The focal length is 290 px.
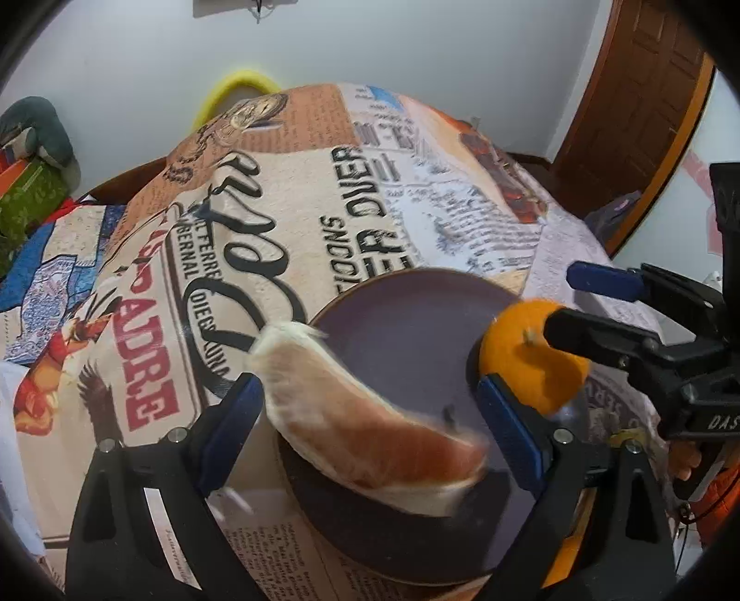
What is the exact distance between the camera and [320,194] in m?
0.271

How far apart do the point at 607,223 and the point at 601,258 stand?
143.8 centimetres

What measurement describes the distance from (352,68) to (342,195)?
3.755ft

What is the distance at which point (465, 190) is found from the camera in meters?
0.310

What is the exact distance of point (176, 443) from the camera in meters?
0.061

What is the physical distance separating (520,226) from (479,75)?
146.4cm

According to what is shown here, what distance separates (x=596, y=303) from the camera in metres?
0.226

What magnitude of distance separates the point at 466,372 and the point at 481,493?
7.6 cm

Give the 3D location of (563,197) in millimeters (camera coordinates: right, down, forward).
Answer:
(1343, -709, 1574)

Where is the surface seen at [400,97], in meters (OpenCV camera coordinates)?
(0.055, -0.379, 0.438)

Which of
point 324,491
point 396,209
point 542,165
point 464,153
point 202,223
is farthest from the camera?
point 542,165

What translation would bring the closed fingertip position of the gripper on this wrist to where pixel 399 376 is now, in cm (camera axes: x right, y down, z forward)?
(1.6, 1.0, 2.8)

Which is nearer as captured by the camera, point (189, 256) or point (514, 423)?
point (514, 423)

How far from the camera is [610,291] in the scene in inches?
5.02

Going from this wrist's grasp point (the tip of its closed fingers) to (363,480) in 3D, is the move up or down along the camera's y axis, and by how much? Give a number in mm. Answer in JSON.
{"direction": "down", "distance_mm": 40}

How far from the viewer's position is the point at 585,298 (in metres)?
0.223

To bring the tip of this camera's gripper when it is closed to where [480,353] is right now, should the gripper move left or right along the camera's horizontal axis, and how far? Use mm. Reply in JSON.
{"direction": "right", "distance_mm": 64}

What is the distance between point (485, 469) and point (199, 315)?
21.0 centimetres

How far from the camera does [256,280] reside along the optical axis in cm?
20.2

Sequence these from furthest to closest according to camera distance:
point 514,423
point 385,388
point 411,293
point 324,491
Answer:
point 411,293 → point 385,388 → point 324,491 → point 514,423

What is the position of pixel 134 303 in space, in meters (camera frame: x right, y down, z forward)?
(-0.169, 0.004, 0.151)

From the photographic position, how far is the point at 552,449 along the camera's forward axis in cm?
6.3

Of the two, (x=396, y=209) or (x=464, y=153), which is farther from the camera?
(x=464, y=153)

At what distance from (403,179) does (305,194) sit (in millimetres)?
121

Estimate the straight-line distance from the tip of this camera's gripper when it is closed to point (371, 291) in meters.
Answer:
0.058

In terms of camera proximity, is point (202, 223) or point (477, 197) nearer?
point (202, 223)

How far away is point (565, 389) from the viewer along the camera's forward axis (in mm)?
117
